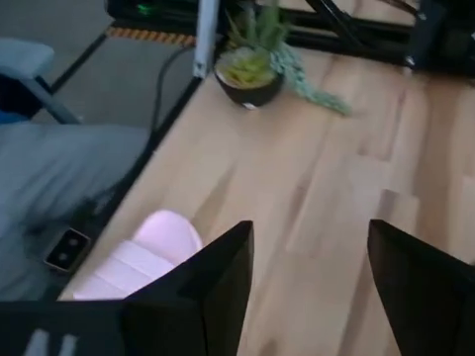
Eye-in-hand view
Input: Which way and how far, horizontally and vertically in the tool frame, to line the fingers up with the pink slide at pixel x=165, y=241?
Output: 145 mm to the left and 136 mm down.
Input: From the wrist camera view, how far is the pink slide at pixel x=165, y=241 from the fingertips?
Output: 294 mm.
